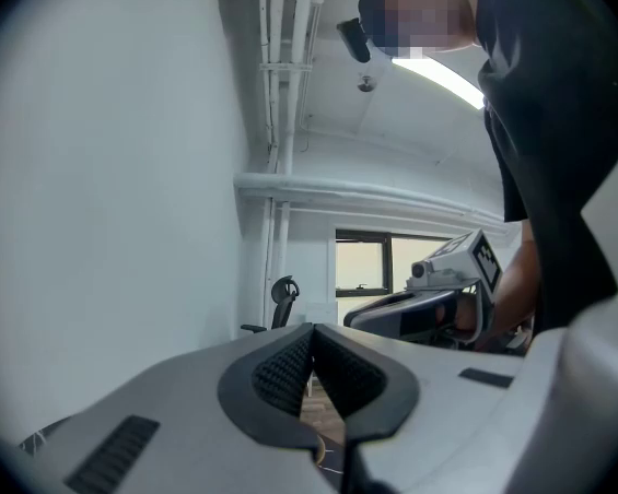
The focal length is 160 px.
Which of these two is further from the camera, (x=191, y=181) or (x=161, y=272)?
(x=191, y=181)

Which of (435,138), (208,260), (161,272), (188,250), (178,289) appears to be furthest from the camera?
(435,138)

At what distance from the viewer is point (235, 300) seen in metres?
1.743

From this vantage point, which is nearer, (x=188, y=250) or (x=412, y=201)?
(x=188, y=250)

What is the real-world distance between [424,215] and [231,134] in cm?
275.9

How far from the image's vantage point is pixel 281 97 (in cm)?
145.5

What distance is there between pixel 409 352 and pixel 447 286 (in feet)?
0.394

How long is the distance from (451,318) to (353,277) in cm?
233.7

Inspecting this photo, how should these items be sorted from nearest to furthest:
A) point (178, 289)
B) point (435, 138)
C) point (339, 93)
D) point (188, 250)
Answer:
point (178, 289) < point (188, 250) < point (339, 93) < point (435, 138)

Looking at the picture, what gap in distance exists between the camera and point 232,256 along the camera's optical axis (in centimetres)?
164.5

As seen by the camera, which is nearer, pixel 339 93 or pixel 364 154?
pixel 339 93

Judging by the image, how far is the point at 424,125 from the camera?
6.082ft

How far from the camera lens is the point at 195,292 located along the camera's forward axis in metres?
0.950

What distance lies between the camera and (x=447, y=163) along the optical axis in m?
2.389

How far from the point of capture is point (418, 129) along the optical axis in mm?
1961

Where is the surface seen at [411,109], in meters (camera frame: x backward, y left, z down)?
(-1.679, -1.453, -1.946)

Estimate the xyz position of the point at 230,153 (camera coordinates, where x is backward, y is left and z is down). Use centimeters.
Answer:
(-131.0, 72.8, -85.9)

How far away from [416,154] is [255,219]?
284.5 cm

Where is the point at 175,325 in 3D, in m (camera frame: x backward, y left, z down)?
(-0.711, 0.730, 0.431)

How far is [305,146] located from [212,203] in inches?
61.64

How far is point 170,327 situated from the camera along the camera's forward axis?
664 mm

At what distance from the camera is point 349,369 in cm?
7.4

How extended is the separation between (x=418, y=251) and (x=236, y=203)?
2.875 m
